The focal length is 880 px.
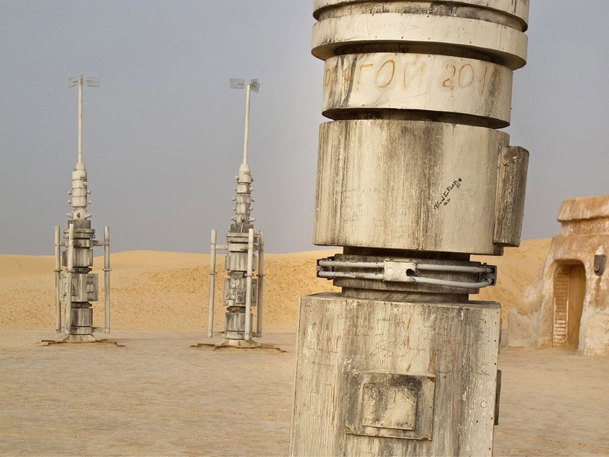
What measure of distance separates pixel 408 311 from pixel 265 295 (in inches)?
1109

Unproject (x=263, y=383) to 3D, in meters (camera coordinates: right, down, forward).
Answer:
(-0.58, 2.21, 12.57)

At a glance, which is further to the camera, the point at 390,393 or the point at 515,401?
the point at 515,401

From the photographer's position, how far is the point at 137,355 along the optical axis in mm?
16062

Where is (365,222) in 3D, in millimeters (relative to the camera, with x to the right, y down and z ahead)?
(208, -21, 2998)

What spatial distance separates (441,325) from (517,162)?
0.63 meters

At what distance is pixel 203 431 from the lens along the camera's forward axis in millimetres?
9070

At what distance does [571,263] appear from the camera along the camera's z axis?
17.8 m

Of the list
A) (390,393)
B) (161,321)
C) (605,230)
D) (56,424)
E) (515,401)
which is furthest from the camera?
(161,321)

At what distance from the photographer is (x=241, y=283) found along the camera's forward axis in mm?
16406

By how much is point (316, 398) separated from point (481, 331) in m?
0.60

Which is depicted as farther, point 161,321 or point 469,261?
point 161,321

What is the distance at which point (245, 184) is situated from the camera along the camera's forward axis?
54.2 feet

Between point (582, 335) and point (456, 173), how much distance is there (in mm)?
14635

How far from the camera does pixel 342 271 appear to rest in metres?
3.11

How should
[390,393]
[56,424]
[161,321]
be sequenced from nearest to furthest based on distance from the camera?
[390,393]
[56,424]
[161,321]

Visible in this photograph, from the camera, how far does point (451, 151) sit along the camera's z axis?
2982mm

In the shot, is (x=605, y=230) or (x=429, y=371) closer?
(x=429, y=371)

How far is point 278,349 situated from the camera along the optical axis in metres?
16.9

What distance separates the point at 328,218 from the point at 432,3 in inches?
32.2

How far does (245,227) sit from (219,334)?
7.80ft

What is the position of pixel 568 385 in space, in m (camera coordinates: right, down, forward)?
(4.10, 2.43, 13.66)

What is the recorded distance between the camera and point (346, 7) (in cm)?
311
